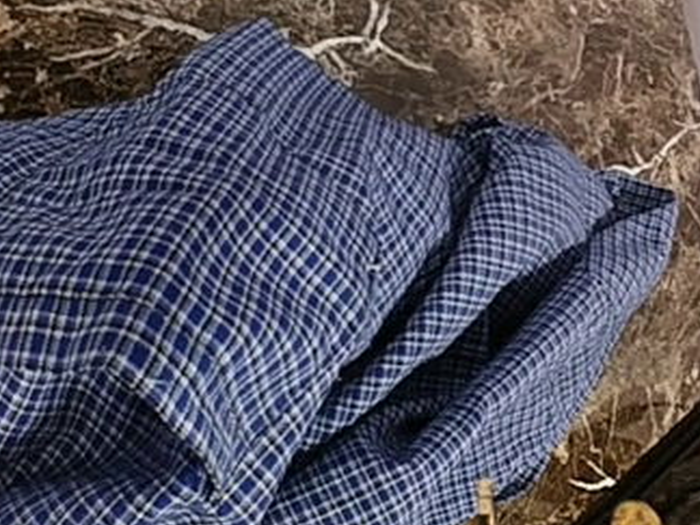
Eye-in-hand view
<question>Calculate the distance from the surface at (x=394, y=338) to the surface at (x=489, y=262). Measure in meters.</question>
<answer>about 0.052 m</answer>
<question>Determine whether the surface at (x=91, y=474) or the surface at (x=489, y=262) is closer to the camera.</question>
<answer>the surface at (x=91, y=474)</answer>
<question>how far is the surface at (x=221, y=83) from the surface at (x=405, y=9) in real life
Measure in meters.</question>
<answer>about 0.190 m</answer>
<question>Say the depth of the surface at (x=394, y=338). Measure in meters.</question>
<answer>about 0.280 m</answer>
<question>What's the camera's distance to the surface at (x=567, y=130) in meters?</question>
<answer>about 0.485 m</answer>
